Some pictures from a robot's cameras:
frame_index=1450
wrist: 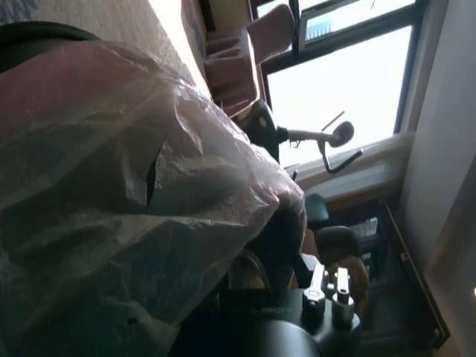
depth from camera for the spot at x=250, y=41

2.34 m

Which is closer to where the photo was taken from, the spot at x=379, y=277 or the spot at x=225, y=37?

the spot at x=225, y=37

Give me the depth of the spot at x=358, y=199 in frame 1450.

3.68 m

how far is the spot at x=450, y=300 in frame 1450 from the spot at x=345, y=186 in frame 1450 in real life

1.62 m

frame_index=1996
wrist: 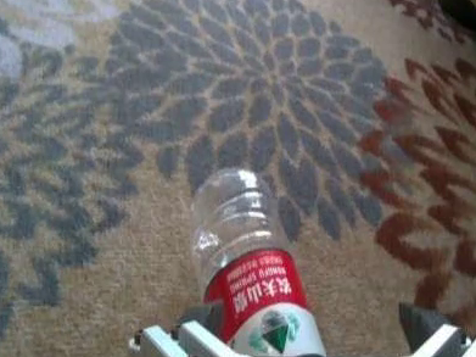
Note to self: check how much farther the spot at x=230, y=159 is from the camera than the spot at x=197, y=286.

0.08 m

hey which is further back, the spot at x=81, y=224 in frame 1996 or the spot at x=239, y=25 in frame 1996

the spot at x=239, y=25 in frame 1996

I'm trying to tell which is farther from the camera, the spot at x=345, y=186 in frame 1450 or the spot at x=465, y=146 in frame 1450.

the spot at x=345, y=186 in frame 1450

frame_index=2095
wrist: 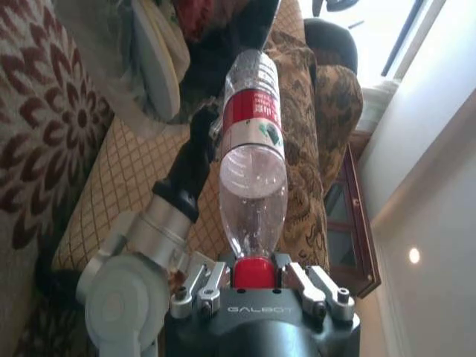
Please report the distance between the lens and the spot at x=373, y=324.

2.66 m

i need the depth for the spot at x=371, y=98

3.09 m

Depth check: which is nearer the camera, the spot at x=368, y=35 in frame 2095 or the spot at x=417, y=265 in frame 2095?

the spot at x=417, y=265 in frame 2095

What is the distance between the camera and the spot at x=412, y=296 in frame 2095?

2.46 m

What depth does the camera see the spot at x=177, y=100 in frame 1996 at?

0.39 m

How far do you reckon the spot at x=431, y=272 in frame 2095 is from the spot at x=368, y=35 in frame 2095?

2.05 m

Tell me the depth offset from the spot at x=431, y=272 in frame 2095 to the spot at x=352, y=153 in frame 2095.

1.25 m

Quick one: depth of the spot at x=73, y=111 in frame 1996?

0.36 m

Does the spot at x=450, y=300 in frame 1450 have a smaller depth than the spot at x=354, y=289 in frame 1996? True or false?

false

